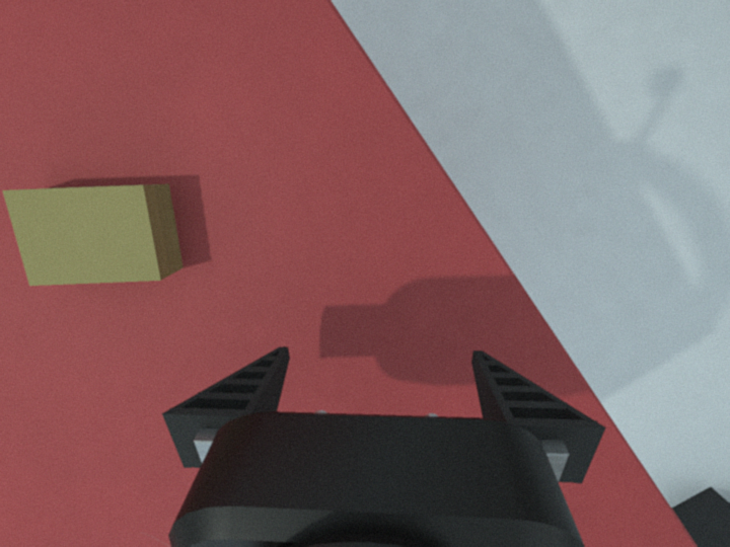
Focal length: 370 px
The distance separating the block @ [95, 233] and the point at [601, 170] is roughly 116.8 centimeters.
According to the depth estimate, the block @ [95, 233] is 16.0 centimeters from the camera.
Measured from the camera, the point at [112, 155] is 17.3 centimeters away.
